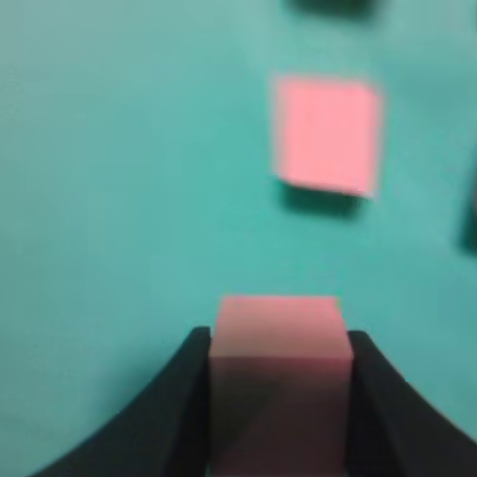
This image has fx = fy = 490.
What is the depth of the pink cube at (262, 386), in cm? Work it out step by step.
Actual size ≈ 2.7 cm
Endpoints: (212, 386), (349, 386)
Size in the image = 349 − 212 = 137 px
Depth = focal length × actual size ÷ size in the image = 490 × 2.7 ÷ 137 = 9.7 cm
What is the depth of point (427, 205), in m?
0.183
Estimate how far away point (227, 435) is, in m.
0.098
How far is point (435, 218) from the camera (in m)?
0.183
